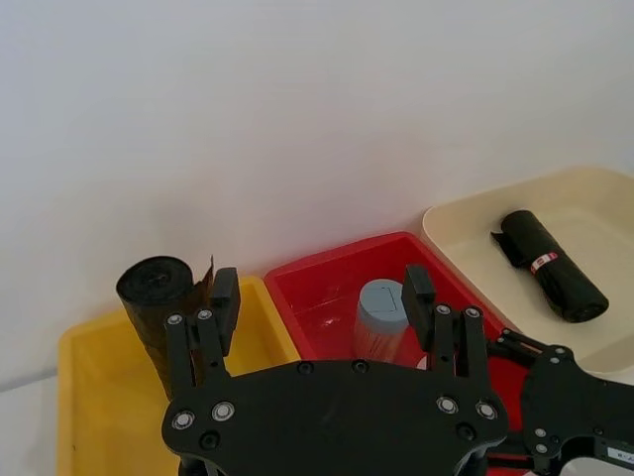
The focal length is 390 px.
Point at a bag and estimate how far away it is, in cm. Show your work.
Location: (551, 265)
Opposite edges: (503, 217), (591, 319)
Size in pixels = sqrt((591 - 503)**2 + (319 - 217)**2) = 135 px
Actual size ~ 17.6 cm
Depth = focal length * actual size / size in pixels = 390 * 17.6 / 135 = 50.8 cm
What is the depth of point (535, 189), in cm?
57.2
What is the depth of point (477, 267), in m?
0.539
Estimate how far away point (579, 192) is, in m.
0.604
